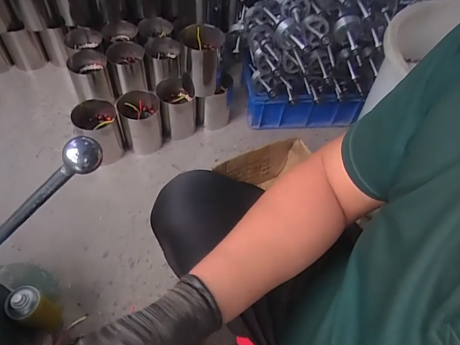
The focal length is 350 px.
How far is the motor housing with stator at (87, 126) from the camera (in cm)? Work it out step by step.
Edges: (89, 99), (105, 165)
Real size ~ 19.9 cm
Size in pixels = sqrt((105 - 89)**2 + (165 - 99)**2) = 68 px
Distance = focal length * real size / size in pixels = 350 * 19.9 / 68 = 102.4 cm
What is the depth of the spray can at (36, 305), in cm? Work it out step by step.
Edges: (6, 297), (63, 324)
Real size ~ 13.2 cm
Size in pixels = sqrt((63 - 6)**2 + (324 - 297)**2) = 63 px
Distance = focal length * real size / size in pixels = 350 * 13.2 / 63 = 73.3 cm
